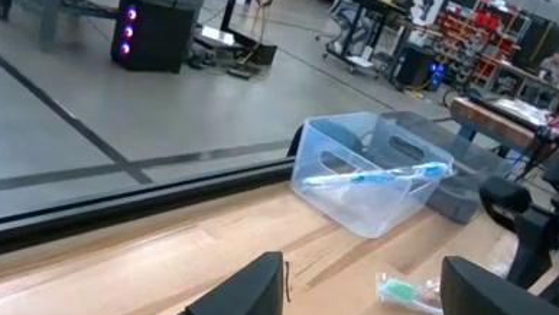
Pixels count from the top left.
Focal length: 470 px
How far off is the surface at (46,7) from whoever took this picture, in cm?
approximately 329.4 cm

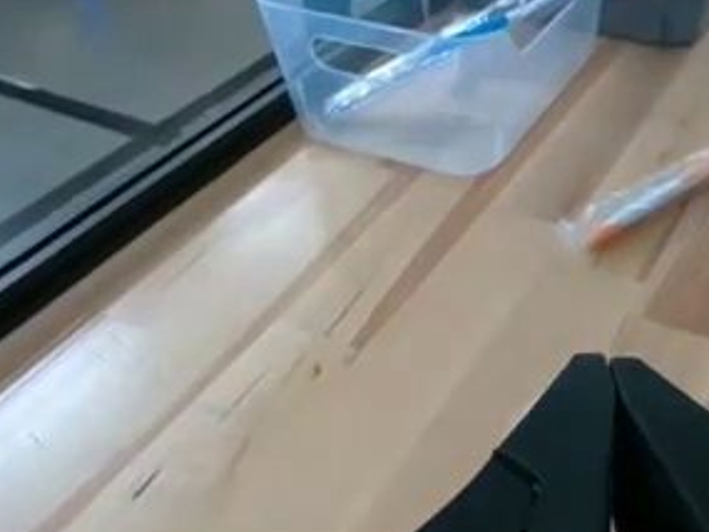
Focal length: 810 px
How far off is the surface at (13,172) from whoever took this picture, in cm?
approximately 218.0 cm

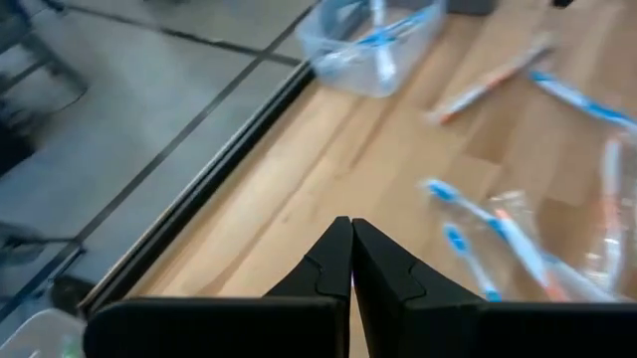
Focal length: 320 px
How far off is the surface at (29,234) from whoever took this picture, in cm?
approximately 133.1 cm

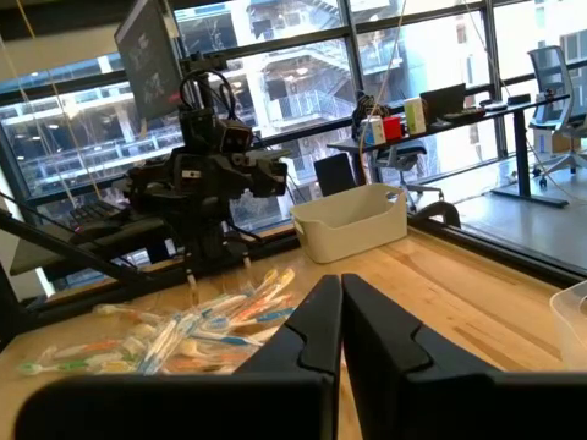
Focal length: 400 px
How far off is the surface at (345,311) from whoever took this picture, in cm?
approximately 8.5 cm

